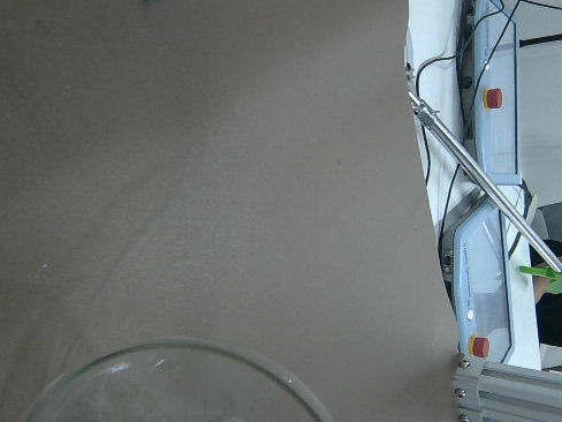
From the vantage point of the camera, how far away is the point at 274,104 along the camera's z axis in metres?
0.277

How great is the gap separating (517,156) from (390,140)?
64.4 cm

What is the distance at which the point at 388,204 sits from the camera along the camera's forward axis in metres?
0.380

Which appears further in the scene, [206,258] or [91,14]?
[206,258]

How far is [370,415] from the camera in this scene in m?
0.365

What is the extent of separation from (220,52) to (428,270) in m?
0.271

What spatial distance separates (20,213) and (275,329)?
0.149m

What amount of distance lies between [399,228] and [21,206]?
280mm

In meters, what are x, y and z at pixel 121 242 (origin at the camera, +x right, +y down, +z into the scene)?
(-0.061, 0.012, 0.204)

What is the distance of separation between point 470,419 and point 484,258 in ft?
1.227

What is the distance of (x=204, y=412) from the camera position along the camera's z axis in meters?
0.238

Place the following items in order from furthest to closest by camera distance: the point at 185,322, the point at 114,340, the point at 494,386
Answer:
1. the point at 494,386
2. the point at 185,322
3. the point at 114,340

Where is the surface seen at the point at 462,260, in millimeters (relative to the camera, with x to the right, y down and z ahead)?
(245, 66, 725)

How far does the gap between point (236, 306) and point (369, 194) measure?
0.466ft

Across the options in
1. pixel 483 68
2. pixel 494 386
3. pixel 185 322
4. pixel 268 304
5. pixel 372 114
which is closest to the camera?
pixel 185 322

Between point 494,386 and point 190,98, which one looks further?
point 494,386

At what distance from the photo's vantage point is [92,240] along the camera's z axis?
0.636ft

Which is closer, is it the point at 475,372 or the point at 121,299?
the point at 121,299

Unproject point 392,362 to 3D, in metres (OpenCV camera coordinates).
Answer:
(0.081, 0.111, 0.390)

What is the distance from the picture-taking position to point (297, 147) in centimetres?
29.3

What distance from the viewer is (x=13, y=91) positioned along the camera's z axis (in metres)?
0.171

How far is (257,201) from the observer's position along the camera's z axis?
0.878 feet

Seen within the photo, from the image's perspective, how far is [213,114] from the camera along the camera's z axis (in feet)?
0.795
